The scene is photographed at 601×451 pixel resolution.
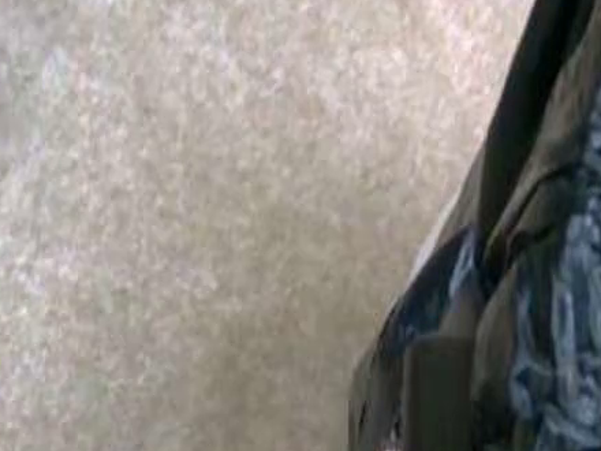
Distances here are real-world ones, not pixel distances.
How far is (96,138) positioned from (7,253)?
0.065 meters

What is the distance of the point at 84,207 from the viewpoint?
0.368 metres

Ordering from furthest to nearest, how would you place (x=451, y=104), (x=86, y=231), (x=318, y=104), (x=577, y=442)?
1. (x=451, y=104)
2. (x=318, y=104)
3. (x=86, y=231)
4. (x=577, y=442)

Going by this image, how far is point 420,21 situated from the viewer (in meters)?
0.513

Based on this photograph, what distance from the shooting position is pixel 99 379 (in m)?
0.339

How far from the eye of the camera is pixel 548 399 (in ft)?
0.301

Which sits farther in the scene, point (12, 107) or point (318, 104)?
point (318, 104)

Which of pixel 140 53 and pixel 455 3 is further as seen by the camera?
pixel 455 3

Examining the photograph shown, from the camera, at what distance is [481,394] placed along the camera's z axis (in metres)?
0.102

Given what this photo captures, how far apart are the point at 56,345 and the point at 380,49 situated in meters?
0.264

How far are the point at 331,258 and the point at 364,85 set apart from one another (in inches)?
4.28

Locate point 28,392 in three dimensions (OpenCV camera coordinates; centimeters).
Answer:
(-12.0, 5.8, 32.7)

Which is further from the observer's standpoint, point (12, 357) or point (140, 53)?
point (140, 53)

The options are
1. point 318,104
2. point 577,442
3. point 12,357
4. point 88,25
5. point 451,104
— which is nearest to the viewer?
point 577,442

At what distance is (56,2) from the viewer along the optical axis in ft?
1.331

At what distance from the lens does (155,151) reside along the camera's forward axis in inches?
15.50

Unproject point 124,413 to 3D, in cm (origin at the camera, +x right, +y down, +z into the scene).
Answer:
(-8.2, 6.8, 33.8)

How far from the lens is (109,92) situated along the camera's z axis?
0.397 m

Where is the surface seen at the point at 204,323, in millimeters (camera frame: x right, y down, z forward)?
(-49, 39, 367)

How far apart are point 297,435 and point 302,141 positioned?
0.142 metres

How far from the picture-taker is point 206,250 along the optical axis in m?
0.383

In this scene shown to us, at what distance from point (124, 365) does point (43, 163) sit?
88 mm

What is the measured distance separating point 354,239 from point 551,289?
325 mm
